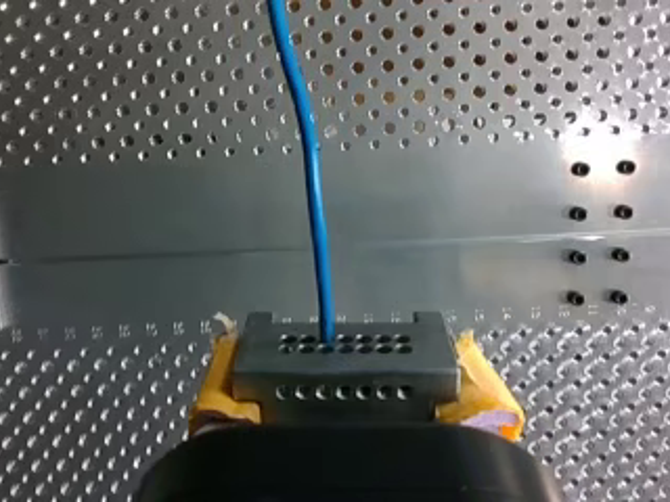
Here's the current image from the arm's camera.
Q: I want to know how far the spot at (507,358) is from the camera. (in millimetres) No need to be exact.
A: Looks like 459 millimeters.
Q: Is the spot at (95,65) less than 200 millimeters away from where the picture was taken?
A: No
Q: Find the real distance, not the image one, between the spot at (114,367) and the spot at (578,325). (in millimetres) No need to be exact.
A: 341 millimeters
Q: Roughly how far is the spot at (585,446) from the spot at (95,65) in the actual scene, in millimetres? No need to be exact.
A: It's about 443 millimeters.
